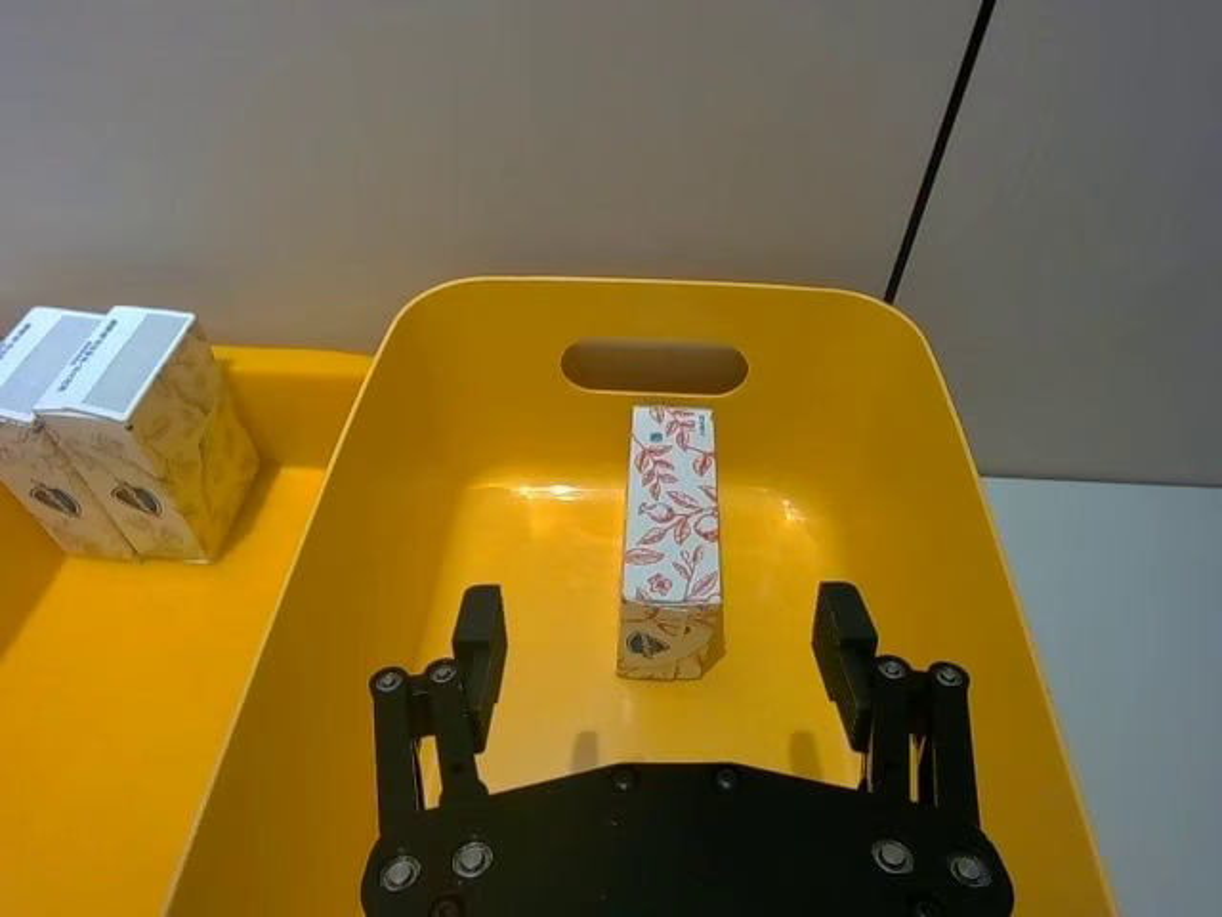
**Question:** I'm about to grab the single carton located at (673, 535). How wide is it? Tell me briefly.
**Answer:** About 3.6 cm.

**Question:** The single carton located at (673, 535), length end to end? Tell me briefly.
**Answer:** Probably 11.3 cm.

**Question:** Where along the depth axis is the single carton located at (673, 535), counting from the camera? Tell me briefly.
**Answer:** Roughly 28.4 cm.

